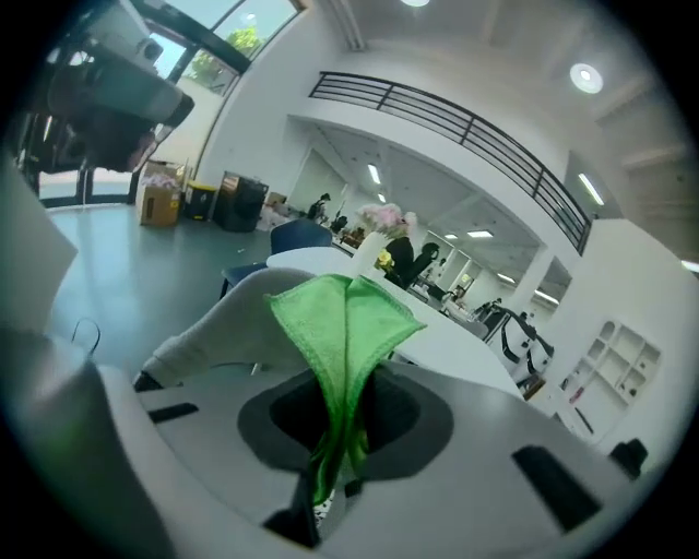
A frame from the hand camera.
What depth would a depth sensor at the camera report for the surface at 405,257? I'd say 177 cm.
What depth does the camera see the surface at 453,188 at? The surface at 453,188 sits about 264 cm away.
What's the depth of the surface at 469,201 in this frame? Its depth is about 261 cm.
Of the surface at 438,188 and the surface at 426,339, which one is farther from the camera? I think the surface at 438,188.
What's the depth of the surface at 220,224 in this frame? 218 cm from the camera.
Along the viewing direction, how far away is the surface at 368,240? I'd say 49 cm.
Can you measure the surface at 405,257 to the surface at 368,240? Close to 141 cm.
